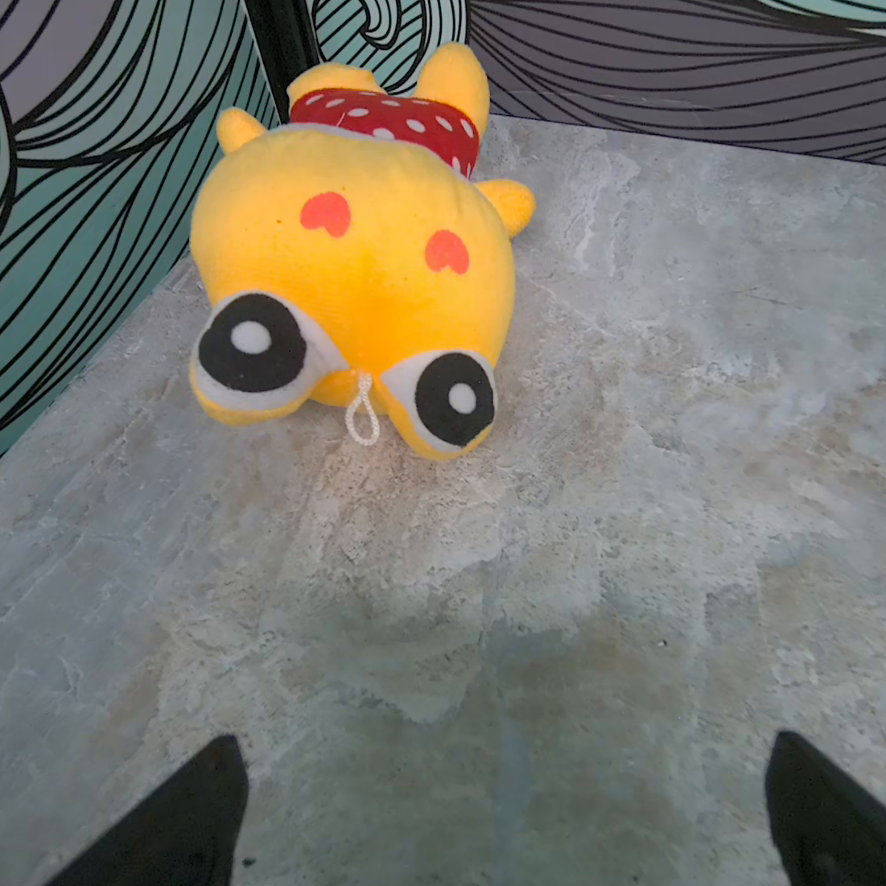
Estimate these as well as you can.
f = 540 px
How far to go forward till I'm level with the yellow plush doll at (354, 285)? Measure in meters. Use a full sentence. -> In the pointing direction, the distance still to close between the jaws and the yellow plush doll at (354, 285) is 0.107 m.
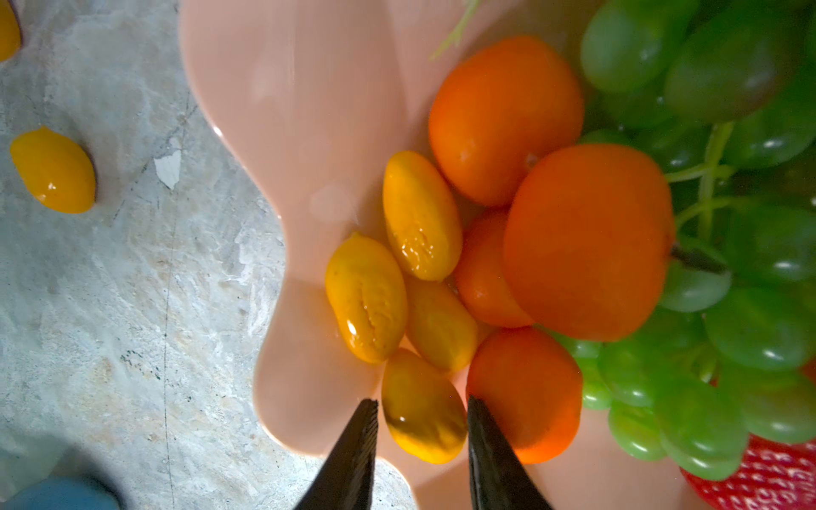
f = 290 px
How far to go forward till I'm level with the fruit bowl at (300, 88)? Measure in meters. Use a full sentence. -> In the pointing direction, the distance still to close between the jaws and the fruit bowl at (300, 88) is 0.018 m.
